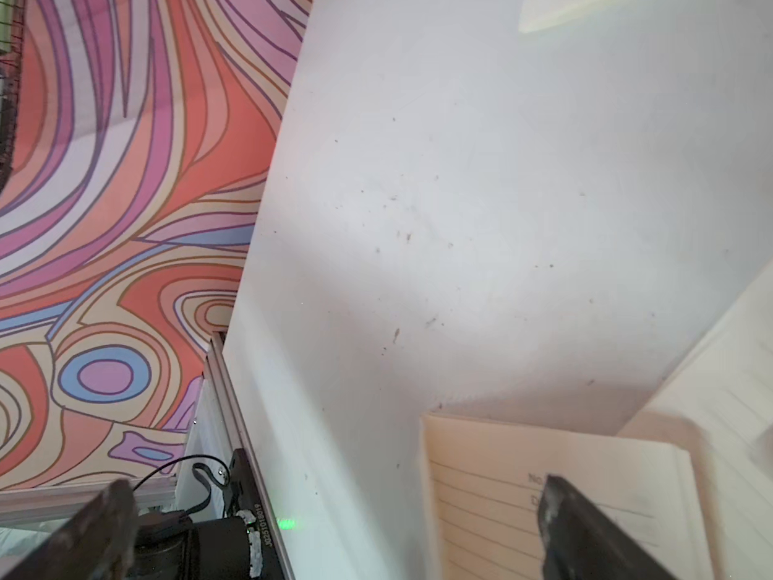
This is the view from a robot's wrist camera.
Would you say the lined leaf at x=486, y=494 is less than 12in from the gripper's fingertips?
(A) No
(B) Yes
B
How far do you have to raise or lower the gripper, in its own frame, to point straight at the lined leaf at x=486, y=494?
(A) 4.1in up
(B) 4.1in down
B
